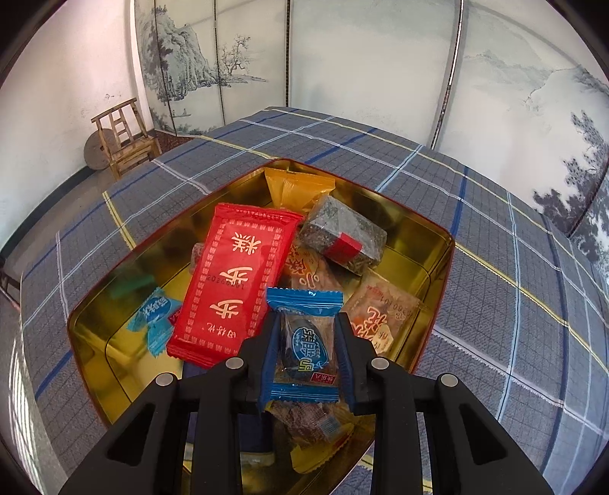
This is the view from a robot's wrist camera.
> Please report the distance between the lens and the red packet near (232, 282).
12.5 centimetres.
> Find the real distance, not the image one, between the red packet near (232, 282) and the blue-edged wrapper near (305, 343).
5.1 centimetres.
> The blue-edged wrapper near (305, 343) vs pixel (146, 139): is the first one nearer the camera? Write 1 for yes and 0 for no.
1
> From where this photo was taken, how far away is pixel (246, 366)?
7.4 centimetres.
